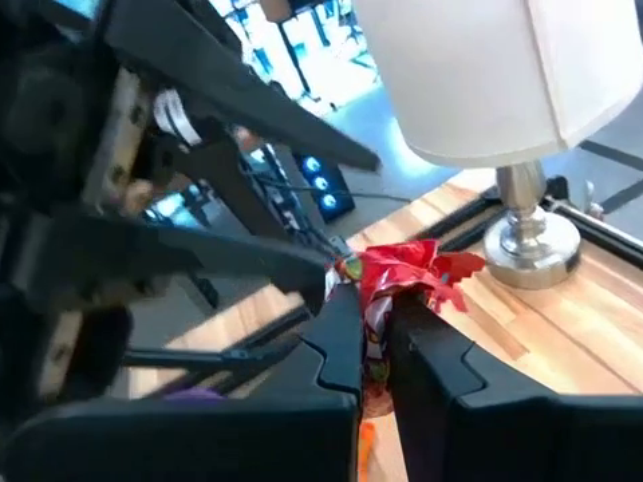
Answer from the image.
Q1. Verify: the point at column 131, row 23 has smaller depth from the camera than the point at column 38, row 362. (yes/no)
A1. yes

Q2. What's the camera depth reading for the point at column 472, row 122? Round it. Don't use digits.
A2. fifteen inches

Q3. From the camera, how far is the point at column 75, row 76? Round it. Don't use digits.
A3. five inches

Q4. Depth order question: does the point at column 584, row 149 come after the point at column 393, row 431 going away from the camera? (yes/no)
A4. yes

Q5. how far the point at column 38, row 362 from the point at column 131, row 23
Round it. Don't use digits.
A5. four inches

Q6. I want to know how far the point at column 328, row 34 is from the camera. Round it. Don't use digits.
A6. one hundred thirty-four inches

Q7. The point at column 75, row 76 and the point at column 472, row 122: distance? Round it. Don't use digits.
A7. thirteen inches

